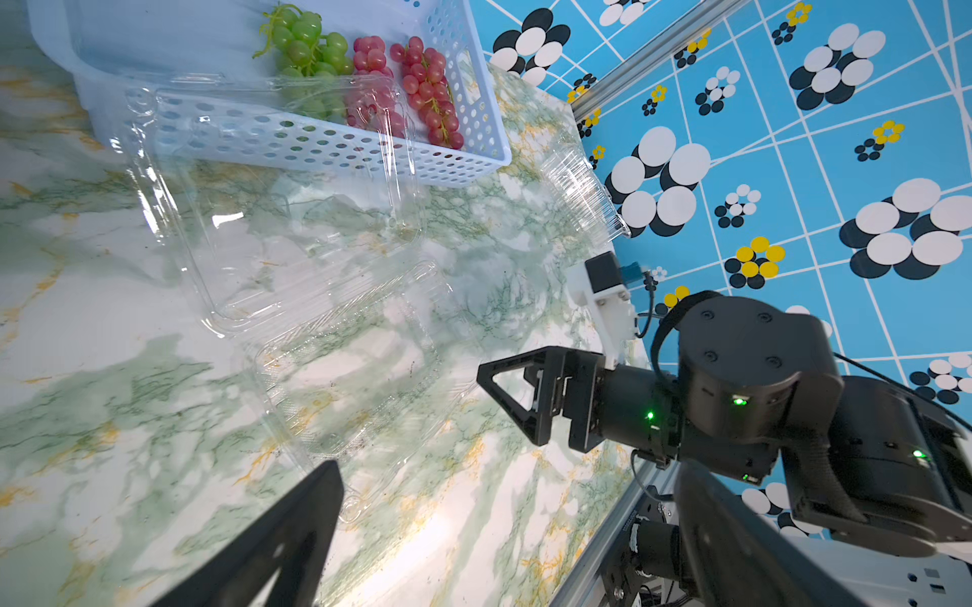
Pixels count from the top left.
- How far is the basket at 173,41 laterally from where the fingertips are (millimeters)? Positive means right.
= -256
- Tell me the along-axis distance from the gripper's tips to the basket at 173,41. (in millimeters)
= 254
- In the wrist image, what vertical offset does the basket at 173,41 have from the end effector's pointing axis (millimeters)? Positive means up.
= 127
